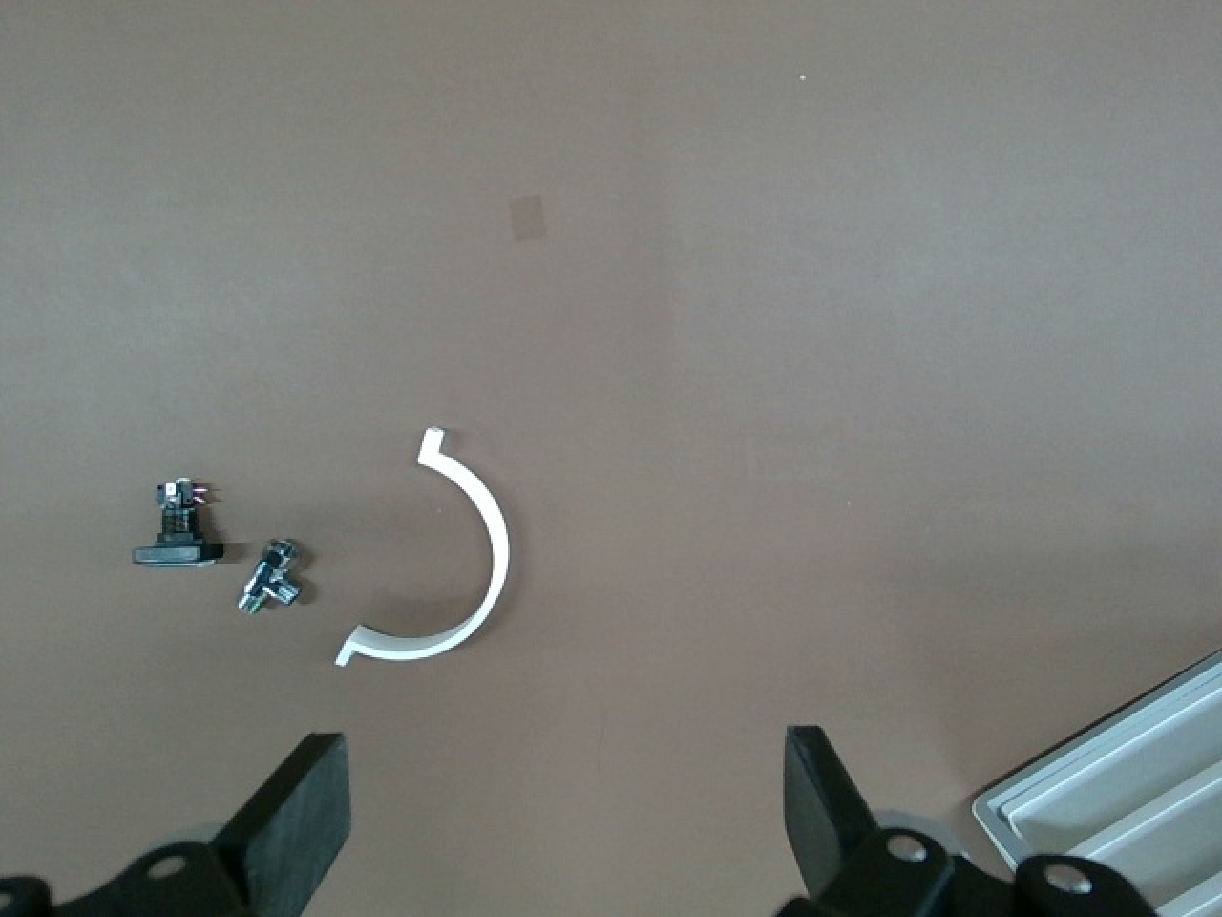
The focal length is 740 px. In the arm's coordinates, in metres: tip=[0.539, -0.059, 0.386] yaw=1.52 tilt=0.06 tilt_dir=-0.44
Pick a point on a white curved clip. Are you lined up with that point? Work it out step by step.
White curved clip: pixel (375, 644)
Where the gripper would land: (616, 474)
Gap right in the image ≈ -0.184 m
Gap up in the image ≈ -0.125 m
Image right, in the arm's axes = (cos(yaw), sin(yaw)) = (cos(1.52), sin(1.52)) = (0.051, 0.999)
Image up, in the arm's axes = (-sin(yaw), cos(yaw)) = (-0.999, 0.051)
Move = gap right * image right + gap up * image up = -0.184 * (0.051, 0.999) + (-0.125) * (-0.999, 0.051) = (0.115, -0.190) m
Goal = tip + move = (0.539, -0.059) + (0.115, -0.190) = (0.654, -0.249) m
Distance to move = sqrt(0.115^2 + (-0.190)^2) = 0.222 m
Lined up (within 0.02 m)? 0.222 >= 0.02, so no
